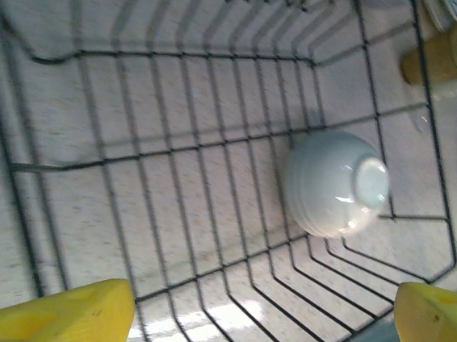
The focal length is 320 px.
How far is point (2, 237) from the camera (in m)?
0.22
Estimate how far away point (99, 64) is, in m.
0.25
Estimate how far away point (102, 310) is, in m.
0.08
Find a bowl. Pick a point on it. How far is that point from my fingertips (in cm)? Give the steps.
Where the fingertips would meet: at (262, 298), depth ≈ 9.3 cm
Bowl: at (336, 178), depth ≈ 28.2 cm
Ahead = object depth − fingertip depth = 28.2 − 9.3 = 18.9 cm
Right of the fingertips ≈ 6.9 cm
Down from the fingertips ≈ -3.8 cm
Distance = √(ahead² + right² + down²) = √(18.9² + 6.9² + (-3.8)²) = 20.5 cm
